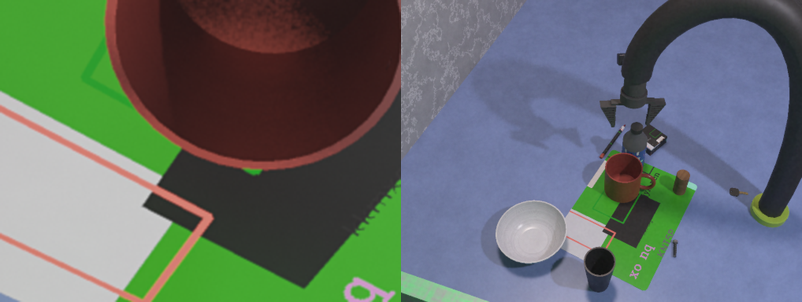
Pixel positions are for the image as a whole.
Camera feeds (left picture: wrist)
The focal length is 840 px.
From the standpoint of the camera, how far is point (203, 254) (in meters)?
0.404

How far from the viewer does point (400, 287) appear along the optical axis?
402 mm

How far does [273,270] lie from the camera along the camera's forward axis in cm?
40.5

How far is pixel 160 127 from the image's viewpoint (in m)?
0.268

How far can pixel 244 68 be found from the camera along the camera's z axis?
0.326 m
